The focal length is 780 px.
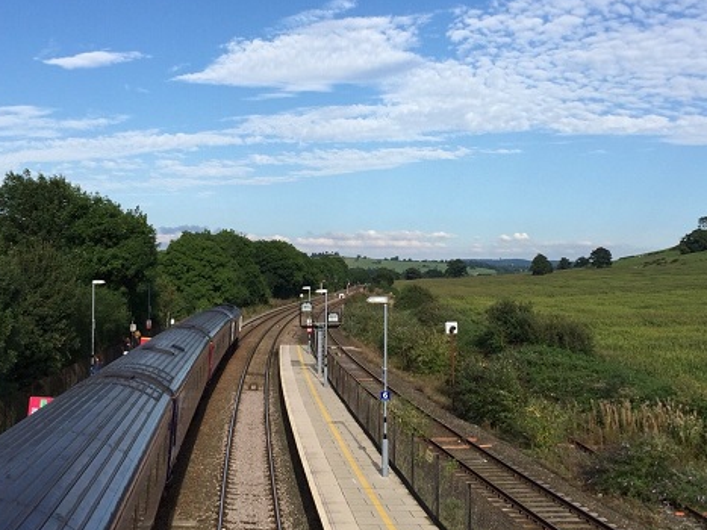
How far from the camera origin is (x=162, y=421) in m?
16.0

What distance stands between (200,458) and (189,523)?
637cm

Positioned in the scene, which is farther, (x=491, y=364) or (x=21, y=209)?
(x=21, y=209)

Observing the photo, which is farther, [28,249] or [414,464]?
[28,249]

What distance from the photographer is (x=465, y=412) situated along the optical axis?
3223cm

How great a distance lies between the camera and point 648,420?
26710 mm

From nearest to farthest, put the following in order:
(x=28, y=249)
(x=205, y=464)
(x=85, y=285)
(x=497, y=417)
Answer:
(x=205, y=464), (x=497, y=417), (x=28, y=249), (x=85, y=285)

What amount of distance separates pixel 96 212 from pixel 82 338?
42.9ft

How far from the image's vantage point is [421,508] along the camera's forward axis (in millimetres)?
18376

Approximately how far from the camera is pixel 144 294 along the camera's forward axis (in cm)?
6211

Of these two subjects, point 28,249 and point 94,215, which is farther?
point 94,215

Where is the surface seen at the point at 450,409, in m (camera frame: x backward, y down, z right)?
(-34.66, 6.33, 4.26)

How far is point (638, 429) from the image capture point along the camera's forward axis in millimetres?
27029

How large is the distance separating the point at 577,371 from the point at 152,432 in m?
23.4

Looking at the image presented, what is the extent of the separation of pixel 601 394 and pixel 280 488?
582 inches

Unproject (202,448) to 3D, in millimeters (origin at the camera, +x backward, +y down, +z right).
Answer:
(-25162, 5854, -4842)

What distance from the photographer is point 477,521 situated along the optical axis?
1682cm

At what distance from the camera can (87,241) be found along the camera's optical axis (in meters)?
52.9

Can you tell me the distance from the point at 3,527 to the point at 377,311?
67.8 meters

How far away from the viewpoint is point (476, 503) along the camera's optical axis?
62.2 ft

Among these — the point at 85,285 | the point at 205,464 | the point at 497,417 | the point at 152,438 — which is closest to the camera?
the point at 152,438

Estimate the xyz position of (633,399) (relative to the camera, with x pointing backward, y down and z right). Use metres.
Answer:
(-28.74, 4.86, 10.20)

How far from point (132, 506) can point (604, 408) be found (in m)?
21.0
